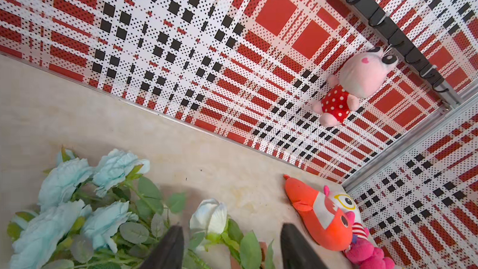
Operator: How much further along its pointing direction must the tool tip go to reach the level of the bouquet seen at (74,216), in cm?
Robot: The bouquet seen at (74,216) is 6.8 cm ahead.
Operator: teleop check: sideways distance from claw to the bouquet seen at (74,216), in cm?
Robot: Should be 14.9 cm left.
